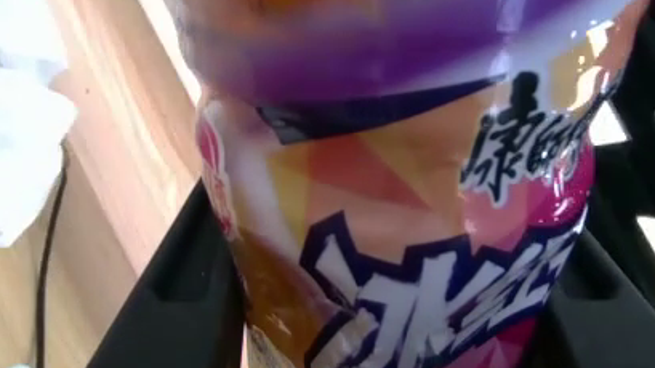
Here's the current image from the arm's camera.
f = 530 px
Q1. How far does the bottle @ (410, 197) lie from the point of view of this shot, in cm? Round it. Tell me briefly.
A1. The bottle @ (410, 197) lies at roughly 6 centimetres from the camera.

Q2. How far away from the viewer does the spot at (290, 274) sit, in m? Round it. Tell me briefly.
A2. The camera sees the spot at (290, 274) at a depth of 0.07 metres.

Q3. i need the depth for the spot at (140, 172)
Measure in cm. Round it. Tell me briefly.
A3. The camera sees the spot at (140, 172) at a depth of 57 centimetres.

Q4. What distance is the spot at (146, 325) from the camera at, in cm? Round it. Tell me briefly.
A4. The range from the camera to the spot at (146, 325) is 7 centimetres.

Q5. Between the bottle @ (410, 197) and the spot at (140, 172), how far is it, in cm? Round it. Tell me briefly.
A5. The Euclidean distance from the spot at (140, 172) to the bottle @ (410, 197) measures 55 centimetres.

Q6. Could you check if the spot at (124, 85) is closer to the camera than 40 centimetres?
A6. No

